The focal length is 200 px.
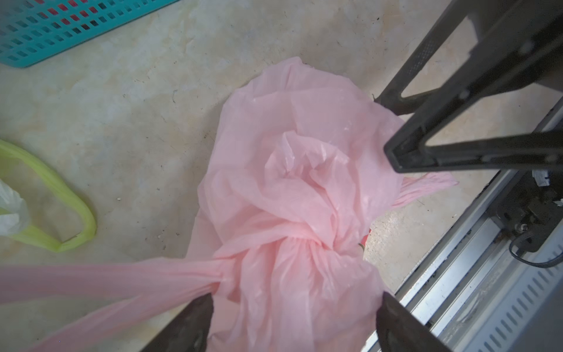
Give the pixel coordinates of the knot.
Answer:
[228, 271]

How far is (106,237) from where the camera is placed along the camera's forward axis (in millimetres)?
217

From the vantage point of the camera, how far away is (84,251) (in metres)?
0.214

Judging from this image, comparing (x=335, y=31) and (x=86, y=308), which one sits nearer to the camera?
(x=86, y=308)

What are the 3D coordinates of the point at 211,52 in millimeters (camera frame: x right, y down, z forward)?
(-97, -160, 253)

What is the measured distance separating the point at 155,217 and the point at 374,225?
258mm

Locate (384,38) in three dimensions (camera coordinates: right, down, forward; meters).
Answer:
(0.135, -0.191, 0.274)

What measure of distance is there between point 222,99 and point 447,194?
311mm

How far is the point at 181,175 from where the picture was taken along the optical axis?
0.231 metres

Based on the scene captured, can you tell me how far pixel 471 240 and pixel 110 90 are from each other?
481mm

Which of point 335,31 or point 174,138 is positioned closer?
point 174,138

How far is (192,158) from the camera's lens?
235 mm

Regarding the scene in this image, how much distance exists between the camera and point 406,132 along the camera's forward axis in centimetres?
8.0

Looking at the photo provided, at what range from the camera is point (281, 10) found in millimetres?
268

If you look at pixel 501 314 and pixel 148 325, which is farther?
pixel 501 314

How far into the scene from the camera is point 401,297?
0.773 ft

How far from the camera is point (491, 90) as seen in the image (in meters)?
0.063

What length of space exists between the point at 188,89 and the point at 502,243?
437mm
